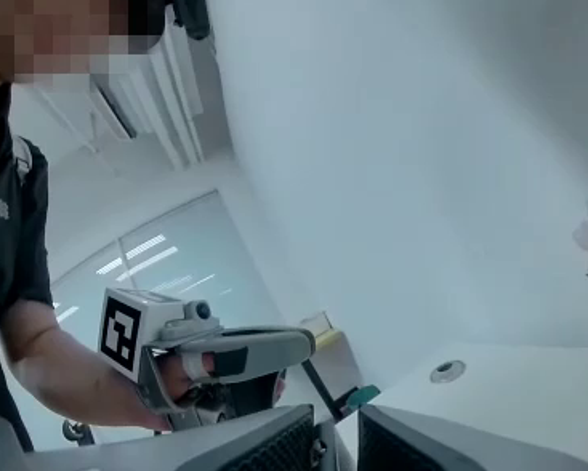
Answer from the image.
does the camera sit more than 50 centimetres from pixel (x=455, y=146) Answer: No
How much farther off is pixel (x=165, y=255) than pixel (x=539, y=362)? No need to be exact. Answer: About 199 centimetres
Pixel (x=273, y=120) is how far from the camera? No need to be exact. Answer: About 105 centimetres
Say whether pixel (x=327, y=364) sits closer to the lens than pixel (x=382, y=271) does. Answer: No
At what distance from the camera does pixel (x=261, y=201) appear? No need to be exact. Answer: About 207 centimetres
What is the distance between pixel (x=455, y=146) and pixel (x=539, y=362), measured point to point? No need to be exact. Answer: About 34 centimetres
